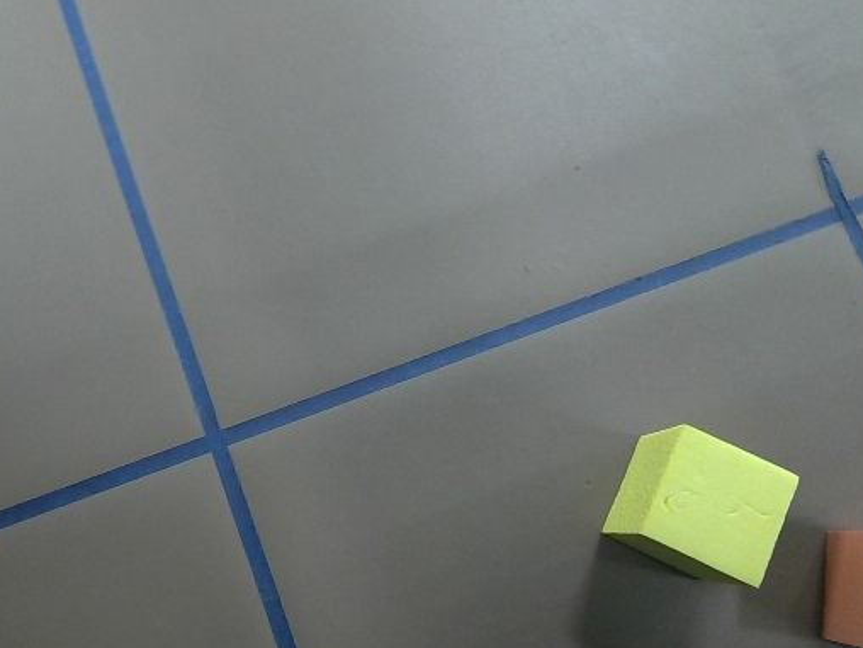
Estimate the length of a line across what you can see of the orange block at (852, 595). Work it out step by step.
Actual size ≈ 5.9 cm
Endpoints: (852, 531), (852, 645)
Size in the image = 645 − 531 = 114 px
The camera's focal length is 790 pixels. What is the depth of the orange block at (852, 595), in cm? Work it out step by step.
Distance = focal length × actual size ÷ size in the image = 790 × 5.9 ÷ 114 = 40.9 cm
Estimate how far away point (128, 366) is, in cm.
45.8
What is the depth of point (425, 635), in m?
0.43
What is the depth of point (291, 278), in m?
0.47
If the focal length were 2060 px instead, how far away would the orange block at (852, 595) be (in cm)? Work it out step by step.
Distance = focal length × actual size ÷ size in the image = 2060 × 5.9 ÷ 114 = 106.6 cm
